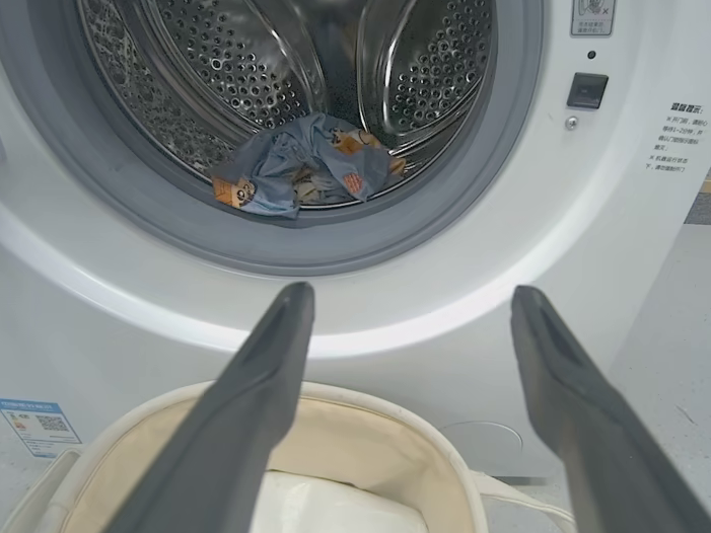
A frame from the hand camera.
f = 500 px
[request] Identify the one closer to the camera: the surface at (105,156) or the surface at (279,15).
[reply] the surface at (105,156)
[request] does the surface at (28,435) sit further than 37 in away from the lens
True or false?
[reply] false
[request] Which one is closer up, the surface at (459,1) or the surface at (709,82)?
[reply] the surface at (709,82)
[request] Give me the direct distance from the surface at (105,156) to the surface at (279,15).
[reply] 14.2 in
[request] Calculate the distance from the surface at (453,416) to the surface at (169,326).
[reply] 10.9 in
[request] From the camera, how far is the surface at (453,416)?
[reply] 19.5 in
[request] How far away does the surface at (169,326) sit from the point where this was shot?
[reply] 17.4 in
